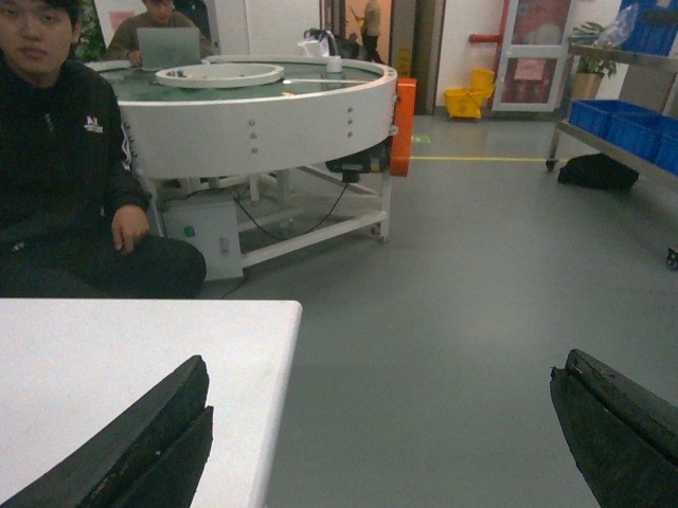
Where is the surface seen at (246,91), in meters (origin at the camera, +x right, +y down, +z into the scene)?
(-0.423, -0.721, 1.757)

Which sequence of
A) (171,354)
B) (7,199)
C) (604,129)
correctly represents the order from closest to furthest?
1. (171,354)
2. (7,199)
3. (604,129)

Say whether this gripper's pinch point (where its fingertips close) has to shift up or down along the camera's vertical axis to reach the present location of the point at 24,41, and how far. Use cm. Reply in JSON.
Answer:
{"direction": "up", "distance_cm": 52.1}

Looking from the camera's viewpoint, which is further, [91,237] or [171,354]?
[91,237]

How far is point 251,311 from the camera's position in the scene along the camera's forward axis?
1.748 feet

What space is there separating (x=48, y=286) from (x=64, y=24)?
61.1cm

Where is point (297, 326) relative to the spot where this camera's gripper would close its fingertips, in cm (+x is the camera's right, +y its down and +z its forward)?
(-7.2, 5.1, 42.2)

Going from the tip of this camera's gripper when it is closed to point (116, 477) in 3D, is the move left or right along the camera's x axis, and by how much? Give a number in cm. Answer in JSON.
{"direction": "left", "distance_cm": 4.5}

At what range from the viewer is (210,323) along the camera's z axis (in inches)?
20.24

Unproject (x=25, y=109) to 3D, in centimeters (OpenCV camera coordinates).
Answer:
(-77.5, -37.7, 102.1)

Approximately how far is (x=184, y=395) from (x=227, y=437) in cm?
32.3

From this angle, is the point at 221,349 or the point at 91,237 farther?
the point at 91,237

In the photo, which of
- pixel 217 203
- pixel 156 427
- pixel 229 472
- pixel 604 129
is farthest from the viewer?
pixel 604 129

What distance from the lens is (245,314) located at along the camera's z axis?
0.527 meters

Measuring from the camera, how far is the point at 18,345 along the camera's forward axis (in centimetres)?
48.7

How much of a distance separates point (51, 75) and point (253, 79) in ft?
3.089

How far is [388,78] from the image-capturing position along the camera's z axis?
1796mm

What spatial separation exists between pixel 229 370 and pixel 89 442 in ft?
1.284

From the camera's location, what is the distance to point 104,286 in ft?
3.610

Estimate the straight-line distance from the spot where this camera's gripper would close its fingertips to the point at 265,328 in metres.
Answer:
0.421

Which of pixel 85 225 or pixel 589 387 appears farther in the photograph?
pixel 85 225

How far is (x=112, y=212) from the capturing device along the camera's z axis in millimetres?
1154

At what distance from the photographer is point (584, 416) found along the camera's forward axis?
93 millimetres

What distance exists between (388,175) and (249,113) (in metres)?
0.941

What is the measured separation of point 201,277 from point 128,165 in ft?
1.378

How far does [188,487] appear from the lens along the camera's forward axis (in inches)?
3.58

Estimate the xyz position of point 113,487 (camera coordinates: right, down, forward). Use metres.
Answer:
(-0.036, 0.034, 0.066)
